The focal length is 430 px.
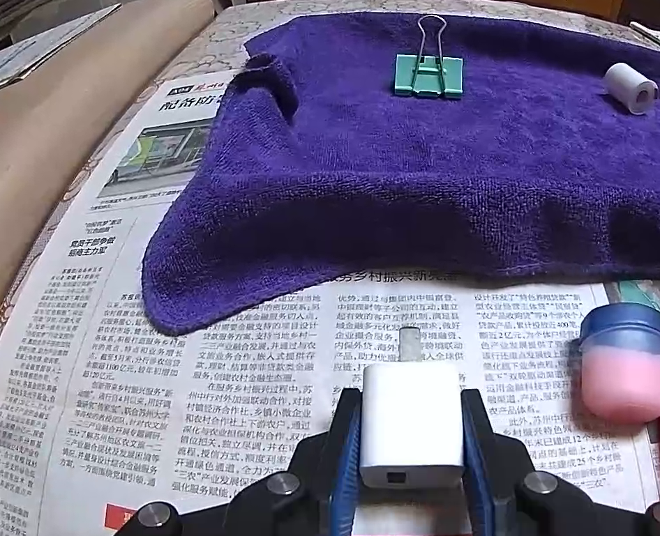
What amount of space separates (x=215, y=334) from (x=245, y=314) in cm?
1.3

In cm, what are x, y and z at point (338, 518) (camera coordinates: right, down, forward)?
(0.0, 4.7, 7.1)

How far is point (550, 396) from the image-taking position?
0.12m

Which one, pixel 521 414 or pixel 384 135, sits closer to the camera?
pixel 521 414

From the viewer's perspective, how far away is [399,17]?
0.889ft

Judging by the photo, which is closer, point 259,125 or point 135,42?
point 259,125

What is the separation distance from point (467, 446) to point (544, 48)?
0.30m

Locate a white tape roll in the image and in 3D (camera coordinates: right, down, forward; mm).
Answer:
[631,88], at (194, -127, 218)

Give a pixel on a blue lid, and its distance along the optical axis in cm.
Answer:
(626,321), 11.2 cm

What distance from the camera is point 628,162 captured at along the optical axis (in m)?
0.19

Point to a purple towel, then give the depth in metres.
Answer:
(485, 178), 0.137 metres

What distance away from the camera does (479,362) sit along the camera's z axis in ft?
0.44

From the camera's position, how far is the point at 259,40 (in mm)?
270

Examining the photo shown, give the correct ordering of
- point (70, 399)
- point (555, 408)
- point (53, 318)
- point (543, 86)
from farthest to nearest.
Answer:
point (543, 86)
point (53, 318)
point (70, 399)
point (555, 408)

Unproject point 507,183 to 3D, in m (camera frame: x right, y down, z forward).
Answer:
(0.059, -0.029, 0.134)

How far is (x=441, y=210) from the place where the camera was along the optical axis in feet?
0.45

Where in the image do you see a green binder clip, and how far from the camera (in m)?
[429,73], 0.238 m

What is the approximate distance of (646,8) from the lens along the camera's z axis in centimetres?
150.8

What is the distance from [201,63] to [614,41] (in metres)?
0.34

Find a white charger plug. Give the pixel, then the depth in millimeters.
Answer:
(411, 424), 95 millimeters

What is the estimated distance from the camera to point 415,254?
0.15 metres

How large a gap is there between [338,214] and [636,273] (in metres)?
0.12
